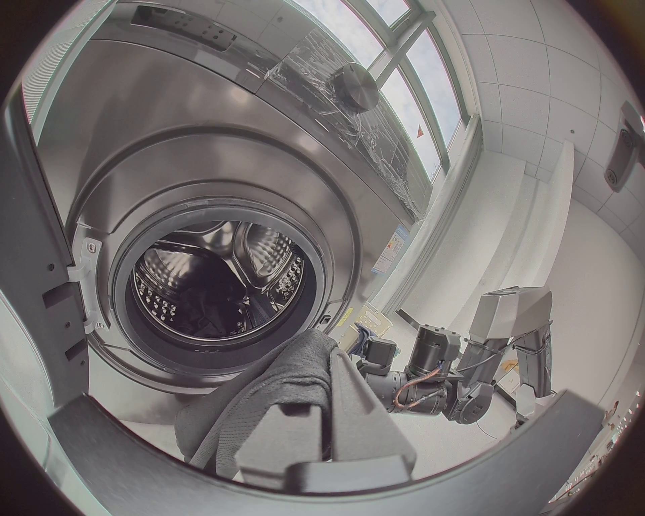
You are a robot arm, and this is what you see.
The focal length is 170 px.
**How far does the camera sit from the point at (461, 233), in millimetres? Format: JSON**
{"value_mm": 1960}

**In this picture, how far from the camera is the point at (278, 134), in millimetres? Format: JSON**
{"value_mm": 144}

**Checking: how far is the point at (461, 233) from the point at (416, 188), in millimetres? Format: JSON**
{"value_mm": 2388}

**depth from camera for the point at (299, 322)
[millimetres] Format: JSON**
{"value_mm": 328}

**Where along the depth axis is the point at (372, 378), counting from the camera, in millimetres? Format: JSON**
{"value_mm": 182}

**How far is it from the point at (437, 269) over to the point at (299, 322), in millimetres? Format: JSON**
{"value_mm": 2422}

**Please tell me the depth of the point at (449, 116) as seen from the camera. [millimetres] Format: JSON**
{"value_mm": 1401}

